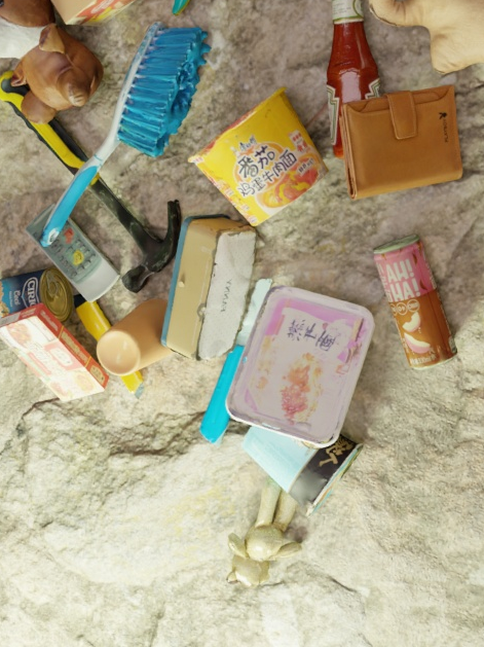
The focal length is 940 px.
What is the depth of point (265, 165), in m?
1.019
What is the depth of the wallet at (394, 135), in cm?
102.9
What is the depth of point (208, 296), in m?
1.109
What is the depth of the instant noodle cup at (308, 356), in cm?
111.0
